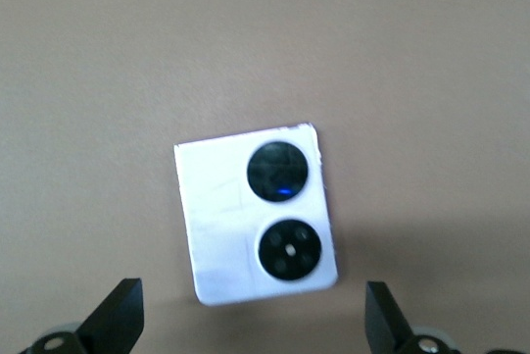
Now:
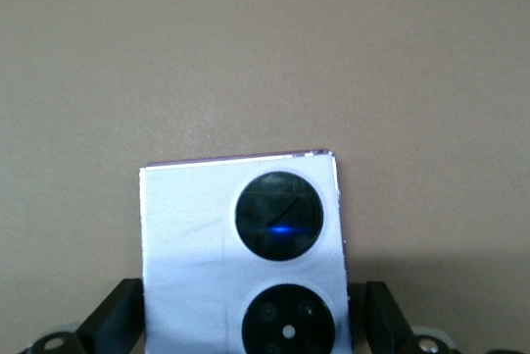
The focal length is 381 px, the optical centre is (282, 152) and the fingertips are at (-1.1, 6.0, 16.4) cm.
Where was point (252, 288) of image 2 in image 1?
[263, 224]
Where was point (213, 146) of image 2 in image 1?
[224, 126]
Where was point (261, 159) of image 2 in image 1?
[261, 133]
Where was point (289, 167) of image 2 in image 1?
[282, 137]
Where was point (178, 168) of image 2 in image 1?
[202, 143]
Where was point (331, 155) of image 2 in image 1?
[312, 126]
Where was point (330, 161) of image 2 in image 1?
[312, 131]
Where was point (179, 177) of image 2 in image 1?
[204, 150]
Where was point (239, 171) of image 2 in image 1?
[247, 142]
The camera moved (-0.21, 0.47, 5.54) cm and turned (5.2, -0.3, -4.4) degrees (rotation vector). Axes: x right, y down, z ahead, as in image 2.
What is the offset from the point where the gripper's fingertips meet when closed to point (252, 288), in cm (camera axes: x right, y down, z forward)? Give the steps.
Match in image 1: (263, 224)
Lens distortion: small
With the camera's turn undone = (263, 224) rotated by (-5.2, 0.3, 4.4) degrees = (258, 259)
Parallax in y = 259 - 288 = -29 px
Pixels from centre = 259 - 152 = 107 px
Depth = (focal length × move down - pixels from centre × move ahead) / parallax = (381 × 0.47 - 107 × 5.54) / (-29) = (179.07 - 592.78) / (-29) = -413.71 / (-29) = 14.3 cm
Right of the camera = (x - centre x) × depth / focal length = (252 - 282) × 14.3 / 381 = -1.1 cm
Down from the camera = (y - centre y) × depth / focal length = (288 - 152) × 14.3 / 381 = 5.1 cm
Offset = (right, down, depth) - fingertips = (-1.1, 5.1, 14.3) - (-1.1, 6.0, 16.4) = (0.0, -0.9, -2.1) cm
Is that point where the fingertips would close? maybe
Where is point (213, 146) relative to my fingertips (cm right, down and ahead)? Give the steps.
Match in image 1: (224, 126)
Lens distortion: small
With the camera's turn undone = (224, 126) rotated by (-5.2, 0.3, 4.4) degrees = (227, 156)
Parallax in x = 227 - 213 = 14 px
Pixels from centre = 227 - 282 = -55 px
Depth = (focal length × move right - pixels from centre × move ahead) / parallax = (381 × (-0.21) - (-55) × 5.54) / 14 = (-80.01 - (-304.7)) / 14 = 224.69 / 14 = 16.0 cm
Right of the camera = (x - centre x) × depth / focal length = (213 - 282) × 16.0 / 381 = -2.9 cm
Down from the camera = (y - centre y) × depth / focal length = (146 - 152) × 16.0 / 381 = -0.3 cm
Offset = (right, down, depth) - fingertips = (-2.9, -0.3, 16.0) - (-1.1, 6.0, 16.4) = (-1.8, -6.3, -0.4) cm
Is that point where the fingertips would close? no
